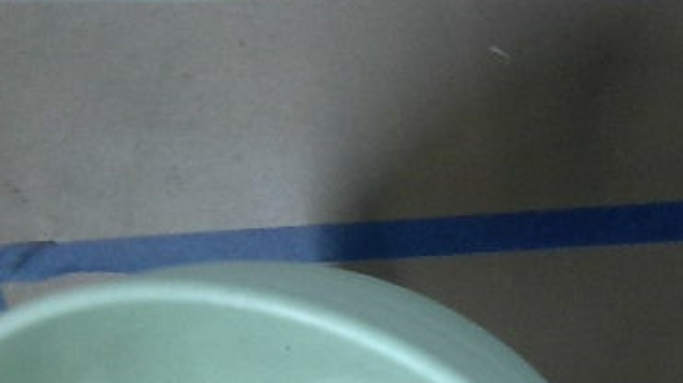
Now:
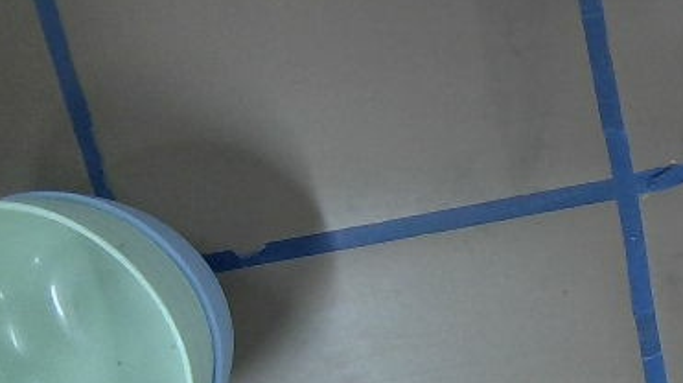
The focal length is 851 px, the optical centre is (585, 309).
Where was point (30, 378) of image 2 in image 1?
out of view
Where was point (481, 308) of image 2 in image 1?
out of view
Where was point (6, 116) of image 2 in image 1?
out of view
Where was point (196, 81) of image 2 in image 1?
out of view
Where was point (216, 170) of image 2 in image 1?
out of view
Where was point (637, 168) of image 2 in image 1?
out of view
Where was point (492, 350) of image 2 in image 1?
out of view
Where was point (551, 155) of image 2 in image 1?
out of view
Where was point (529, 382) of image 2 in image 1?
out of view
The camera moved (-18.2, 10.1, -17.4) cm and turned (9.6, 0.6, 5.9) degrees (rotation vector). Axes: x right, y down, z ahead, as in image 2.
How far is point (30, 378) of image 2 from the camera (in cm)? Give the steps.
In image 1: out of view, so can't triangulate
Depth ≈ 40.5 cm
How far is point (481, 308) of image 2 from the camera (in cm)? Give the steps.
In image 1: out of view, so can't triangulate
Depth ≈ 41.4 cm
